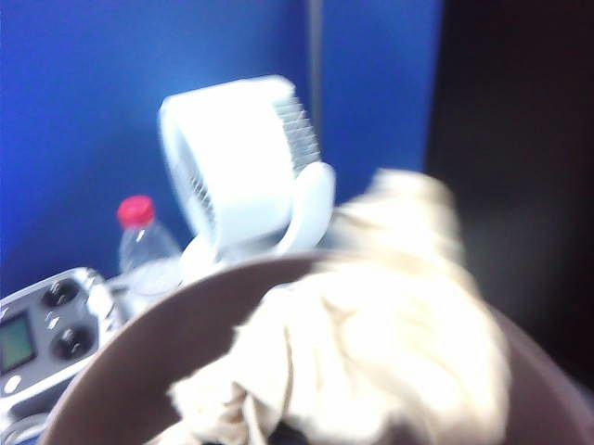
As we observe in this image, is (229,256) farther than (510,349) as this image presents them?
Yes

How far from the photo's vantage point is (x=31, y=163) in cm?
52.5

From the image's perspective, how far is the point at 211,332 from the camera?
0.769ft

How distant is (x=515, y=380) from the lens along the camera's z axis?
7.02 inches

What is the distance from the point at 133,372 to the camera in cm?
20.0

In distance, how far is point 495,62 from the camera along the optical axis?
0.981 ft

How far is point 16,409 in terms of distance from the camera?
458mm

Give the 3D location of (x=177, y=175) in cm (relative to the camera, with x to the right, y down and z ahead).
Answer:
(-16.0, -5.8, 54.2)

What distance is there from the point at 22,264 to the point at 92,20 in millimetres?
334

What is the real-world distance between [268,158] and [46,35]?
11.18 inches

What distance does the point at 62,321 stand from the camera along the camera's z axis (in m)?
0.538

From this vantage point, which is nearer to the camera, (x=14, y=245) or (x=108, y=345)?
(x=108, y=345)

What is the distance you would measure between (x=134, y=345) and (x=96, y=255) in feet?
1.591

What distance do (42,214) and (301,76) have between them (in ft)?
1.393

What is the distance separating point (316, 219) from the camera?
521 mm

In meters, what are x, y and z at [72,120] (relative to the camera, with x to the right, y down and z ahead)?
(-0.286, -0.126, 0.528)

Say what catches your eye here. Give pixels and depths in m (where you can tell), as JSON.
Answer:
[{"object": "tan paper ball", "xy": [371, 352]}, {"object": "pink trash can", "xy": [121, 370], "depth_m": 0.194}]

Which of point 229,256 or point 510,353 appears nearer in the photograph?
point 510,353
